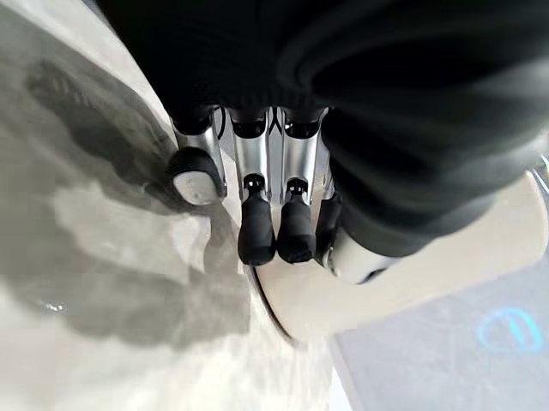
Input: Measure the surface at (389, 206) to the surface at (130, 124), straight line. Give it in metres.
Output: 0.088 m
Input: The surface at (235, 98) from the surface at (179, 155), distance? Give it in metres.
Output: 0.033 m
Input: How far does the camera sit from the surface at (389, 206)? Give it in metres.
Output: 0.066 m
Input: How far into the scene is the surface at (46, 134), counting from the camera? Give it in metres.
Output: 0.060 m
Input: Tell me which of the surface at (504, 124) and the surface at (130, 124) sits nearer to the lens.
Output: the surface at (504, 124)
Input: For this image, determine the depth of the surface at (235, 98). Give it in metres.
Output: 0.072 m
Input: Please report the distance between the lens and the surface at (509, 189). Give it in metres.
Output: 0.113 m
